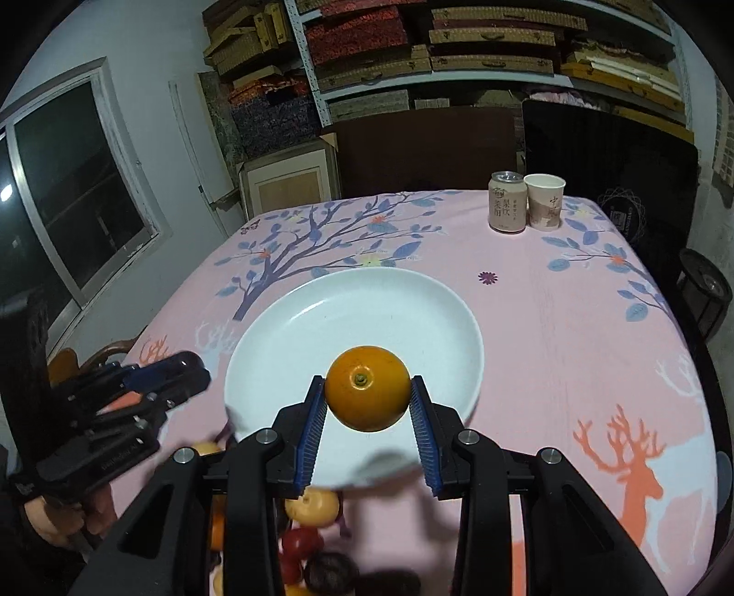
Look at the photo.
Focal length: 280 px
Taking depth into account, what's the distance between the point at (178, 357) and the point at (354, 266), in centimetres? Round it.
30 cm.

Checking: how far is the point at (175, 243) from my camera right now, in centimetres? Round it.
119 cm.

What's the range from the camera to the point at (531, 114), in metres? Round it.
0.76 m.

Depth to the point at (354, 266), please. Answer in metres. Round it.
0.42 m.

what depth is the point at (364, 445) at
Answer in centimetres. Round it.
22 cm.

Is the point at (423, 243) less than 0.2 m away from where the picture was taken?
Nope.

